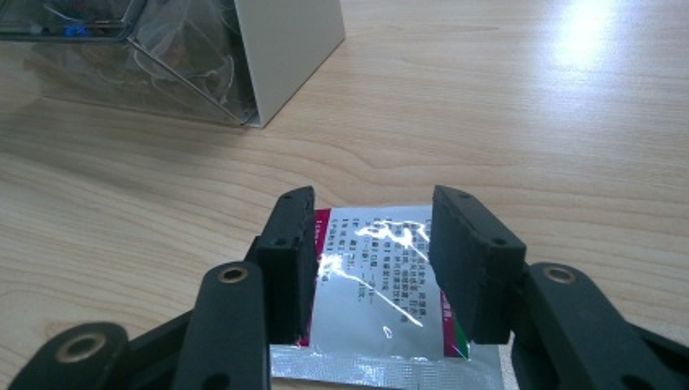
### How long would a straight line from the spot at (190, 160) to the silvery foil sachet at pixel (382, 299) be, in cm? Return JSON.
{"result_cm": 14.9}

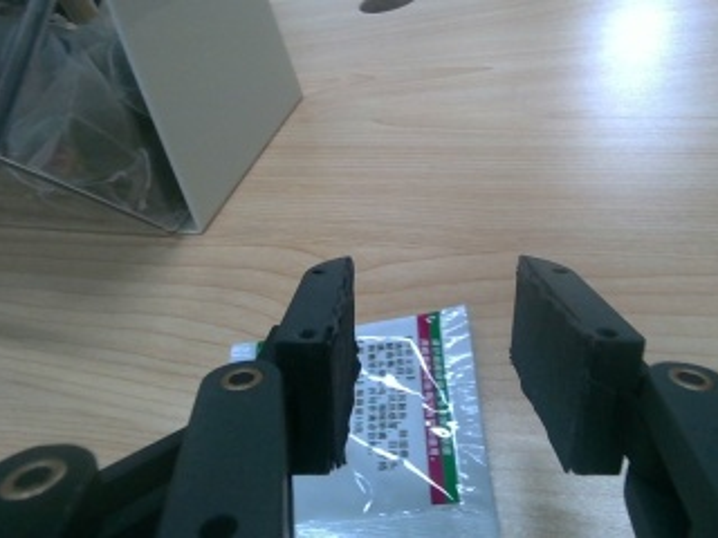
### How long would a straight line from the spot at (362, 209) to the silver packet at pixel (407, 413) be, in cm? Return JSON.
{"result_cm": 10.5}

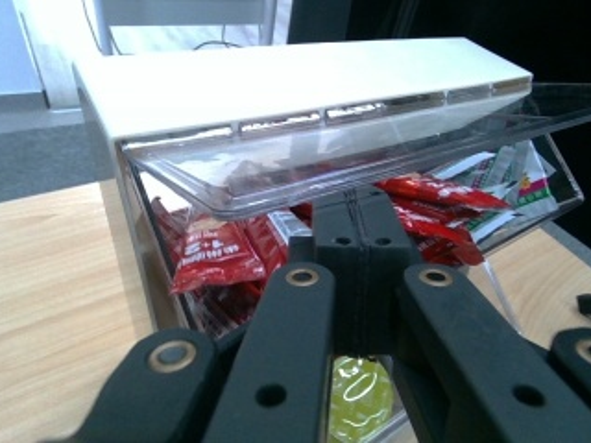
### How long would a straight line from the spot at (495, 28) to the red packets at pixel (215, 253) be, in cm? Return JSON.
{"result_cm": 135.4}

